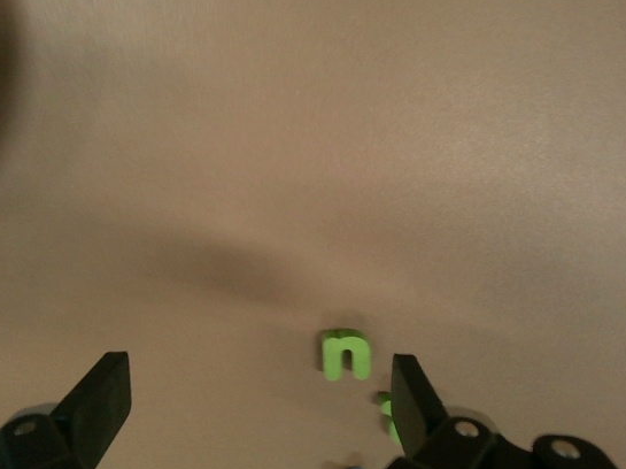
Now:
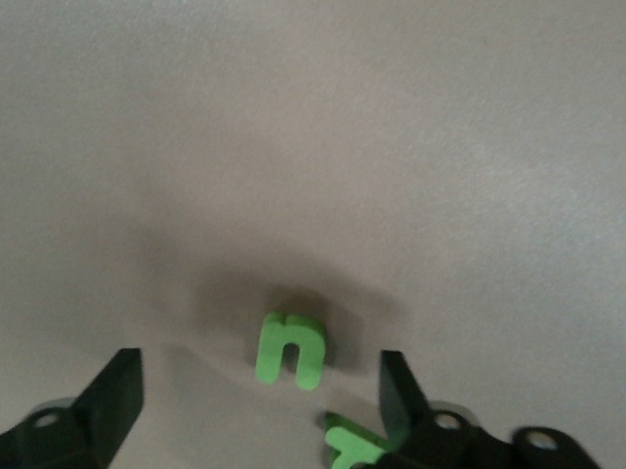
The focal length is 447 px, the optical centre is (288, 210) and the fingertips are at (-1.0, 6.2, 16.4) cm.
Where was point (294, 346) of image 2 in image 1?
[348, 351]
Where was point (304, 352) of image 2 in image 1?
[356, 354]
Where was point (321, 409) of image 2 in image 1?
[374, 391]
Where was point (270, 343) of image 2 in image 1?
[330, 352]
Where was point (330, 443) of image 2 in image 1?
[385, 412]
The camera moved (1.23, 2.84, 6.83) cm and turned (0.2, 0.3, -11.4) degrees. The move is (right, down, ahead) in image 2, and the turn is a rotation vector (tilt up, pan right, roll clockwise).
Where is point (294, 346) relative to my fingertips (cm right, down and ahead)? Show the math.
In image 1: (348, 351)
Lens distortion: small
Without the rotation = (348, 351) rotated by (-0.2, -0.3, 11.4) degrees = (316, 361)
Parallax in x = 316 - 294 = 22 px
Pixels from centre = 316 - 288 = 28 px
Depth = (focal length · move right - pixels from centre · move ahead) / parallax = (447 · 1.23 - 28 · 6.83) / 22 = (549.81 - 191.24) / 22 = 358.57 / 22 = 16.3 cm
Right of the camera = (x - centre x) · depth / focal length = (294 - 288) · 16.3 / 447 = 0.2 cm
Down from the camera = (y - centre y) · depth / focal length = (346 - 210) · 16.3 / 447 = 5.0 cm
From the fingertips = (right, down, depth) - fingertips = (0.2, 5.0, 16.3) - (-1.0, 6.2, 16.4) = (1.2, -1.2, -0.1) cm
Between the fingers? maybe
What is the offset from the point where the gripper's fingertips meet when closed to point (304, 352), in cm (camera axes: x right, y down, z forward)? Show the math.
In image 1: (356, 354)
Lens distortion: small
Without the rotation = (356, 354) rotated by (-0.2, -0.3, 11.4) degrees = (324, 366)
Parallax in x = 324 - 304 = 20 px
Pixels from centre = 324 - 288 = 36 px
Depth = (focal length · move right - pixels from centre · move ahead) / parallax = (447 · 1.23 - 36 · 6.83) / 20 = (549.81 - 245.88) / 20 = 303.93 / 20 = 15.2 cm
Right of the camera = (x - centre x) · depth / focal length = (304 - 288) · 15.2 / 447 = 0.5 cm
Down from the camera = (y - centre y) · depth / focal length = (352 - 210) · 15.2 / 447 = 4.8 cm
From the fingertips = (right, down, depth) - fingertips = (0.5, 4.8, 15.2) - (-1.0, 6.2, 16.4) = (1.5, -1.4, -1.2) cm
Between the fingers? maybe
